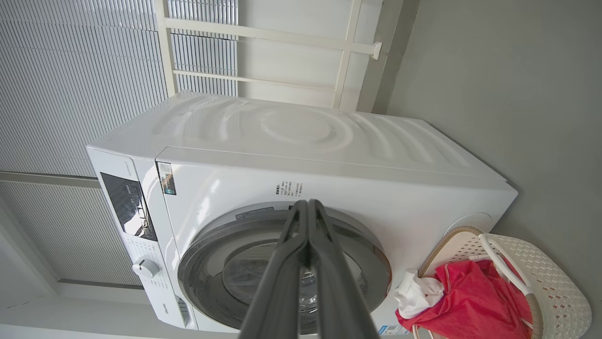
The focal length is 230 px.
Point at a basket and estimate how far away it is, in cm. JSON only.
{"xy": [550, 319], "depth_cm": 28.9}
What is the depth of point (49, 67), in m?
1.185
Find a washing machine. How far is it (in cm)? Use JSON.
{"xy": [208, 166], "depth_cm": 40.5}
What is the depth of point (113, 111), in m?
1.353
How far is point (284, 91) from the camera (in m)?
1.335
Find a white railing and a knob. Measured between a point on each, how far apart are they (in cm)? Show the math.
White railing: pixel (350, 48), depth ~ 113.8 cm
Knob: pixel (145, 267), depth ~ 52.0 cm
Difference in the image plane ~ 105.8 cm
Depth difference = 113.8 - 52.0 = 61.8 cm
Straight-line distance = sqrt(difference in the image plane**2 + depth difference**2) = sqrt(105.8**2 + 61.8**2) = 122.5 cm
